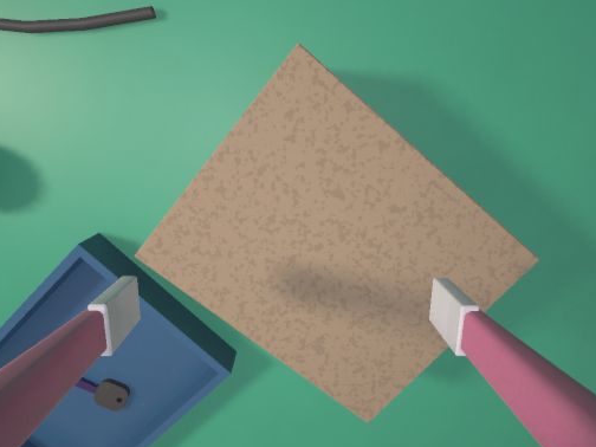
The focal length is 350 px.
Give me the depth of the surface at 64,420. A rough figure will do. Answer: 25 cm
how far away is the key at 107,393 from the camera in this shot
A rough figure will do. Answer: 24 cm
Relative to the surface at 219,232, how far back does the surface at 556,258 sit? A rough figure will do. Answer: 7 cm
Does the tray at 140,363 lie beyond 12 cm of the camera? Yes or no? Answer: yes
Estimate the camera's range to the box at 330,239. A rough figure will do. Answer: 16 cm
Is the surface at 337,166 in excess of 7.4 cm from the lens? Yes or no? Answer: yes
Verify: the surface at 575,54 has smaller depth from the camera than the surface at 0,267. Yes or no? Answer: yes
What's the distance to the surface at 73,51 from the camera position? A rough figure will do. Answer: 18 cm
